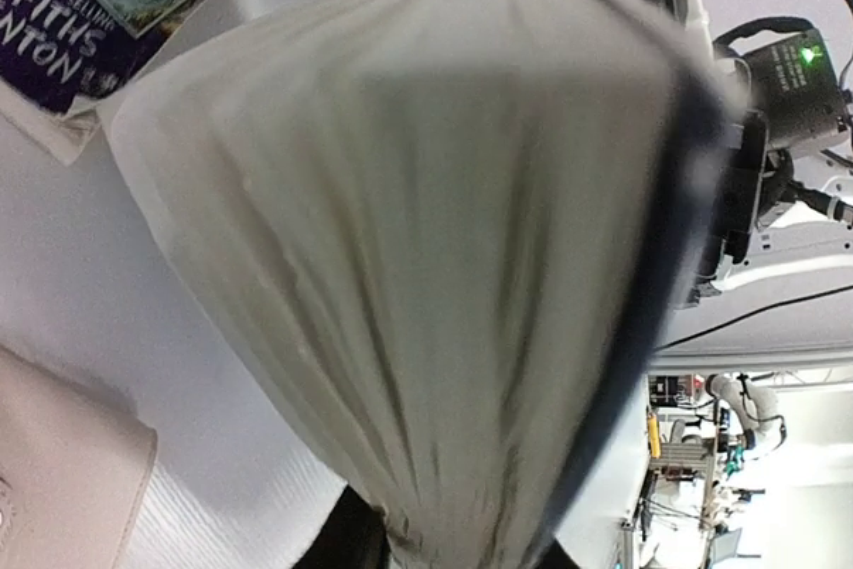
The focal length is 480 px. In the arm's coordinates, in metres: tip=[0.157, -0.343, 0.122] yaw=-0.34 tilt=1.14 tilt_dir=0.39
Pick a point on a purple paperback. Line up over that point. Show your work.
Purple paperback: pixel (64, 38)
Spot straight below the gripper: (174, 391)
Offset right in the image ≈ -0.067 m
Offset up in the image ≈ 0.109 m
Image right, in the arm's axes = (cos(yaw), sin(yaw)) = (cos(-0.34), sin(-0.34)) = (0.943, -0.333)
Image up, in the arm's axes = (-sin(yaw), cos(yaw)) = (0.333, 0.943)
Move = offset right · image right + offset up · image up = -0.067 · (0.943, -0.333) + 0.109 · (0.333, 0.943) = (-0.027, 0.125) m
Target = tip + move = (0.157, -0.343) + (-0.027, 0.125) = (0.130, -0.218) m
Length of the move = √((-0.027)² + 0.125²) = 0.128 m
Lined up before moving (within 0.02 m)? 0.128 ≥ 0.02, so no
